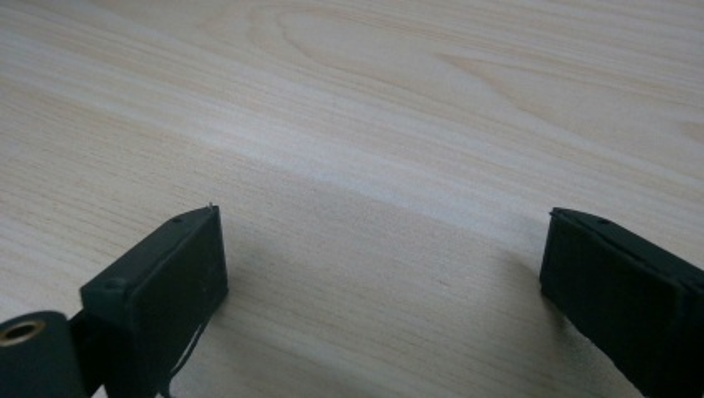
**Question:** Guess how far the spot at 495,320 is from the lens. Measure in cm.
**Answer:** ~9.4 centimetres.

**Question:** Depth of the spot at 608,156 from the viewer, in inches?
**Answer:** ~4.7 inches.

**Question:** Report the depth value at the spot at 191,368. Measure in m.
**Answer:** ~0.088 metres.

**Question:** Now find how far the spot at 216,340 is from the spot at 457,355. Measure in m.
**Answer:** ~0.061 metres.

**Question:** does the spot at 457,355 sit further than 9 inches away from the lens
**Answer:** No.

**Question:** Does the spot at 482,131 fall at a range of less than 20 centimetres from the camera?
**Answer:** Yes.

